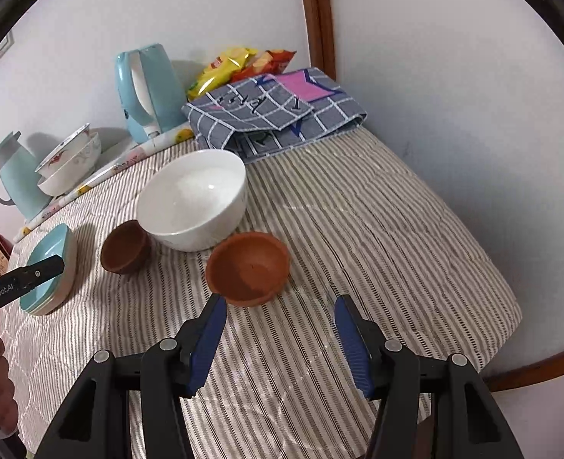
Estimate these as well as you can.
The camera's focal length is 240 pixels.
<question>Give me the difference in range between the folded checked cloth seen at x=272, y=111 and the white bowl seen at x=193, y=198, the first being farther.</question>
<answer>Roughly 3.4 inches farther from the camera.</answer>
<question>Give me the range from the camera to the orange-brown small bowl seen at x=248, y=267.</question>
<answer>Somewhere near 8.5 inches.</answer>
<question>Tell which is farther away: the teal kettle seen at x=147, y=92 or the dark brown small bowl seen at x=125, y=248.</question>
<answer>The teal kettle, I'd say.</answer>
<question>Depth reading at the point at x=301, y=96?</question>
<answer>Somewhere near 13.9 inches.</answer>
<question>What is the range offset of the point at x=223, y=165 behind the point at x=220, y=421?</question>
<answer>Just about 4.4 inches.</answer>
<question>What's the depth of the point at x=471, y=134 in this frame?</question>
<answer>It's 10.2 inches away.</answer>
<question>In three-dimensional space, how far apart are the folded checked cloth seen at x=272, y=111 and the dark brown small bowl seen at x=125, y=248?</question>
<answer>11.6 inches or so.</answer>
